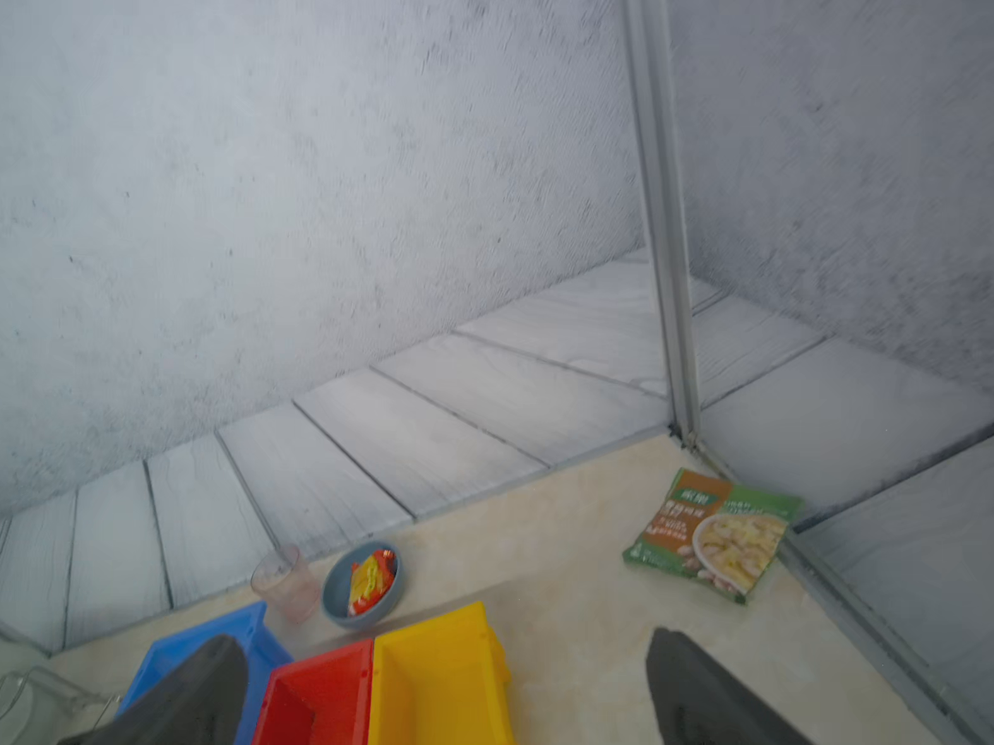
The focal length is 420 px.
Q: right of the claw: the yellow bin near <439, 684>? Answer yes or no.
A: no
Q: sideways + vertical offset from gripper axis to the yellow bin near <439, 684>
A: left 1.1 centimeters, down 36.1 centimeters
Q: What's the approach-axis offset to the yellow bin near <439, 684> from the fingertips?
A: 21.1 centimeters
